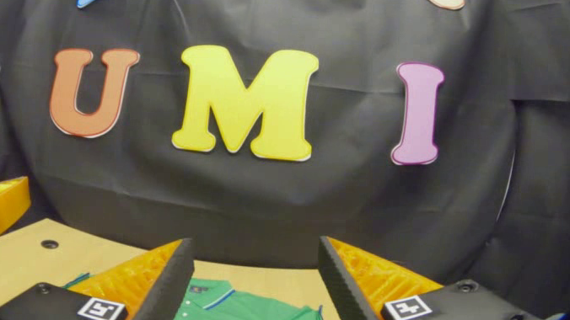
**Question:** depth of the point at (442, 264)
A. 154.0 centimeters
B. 36.1 centimeters
C. 318.3 centimeters
D. 74.5 centimeters
**Answer:** D

**Question:** What's the distance to the point at (459, 19) from the camera position?
A. 124.4 centimeters
B. 63.8 centimeters
**Answer:** B

**Question:** How much distance separates the camera from the point at (268, 301)?
A. 180.4 centimeters
B. 53.5 centimeters
C. 331.4 centimeters
D. 98.2 centimeters
**Answer:** B

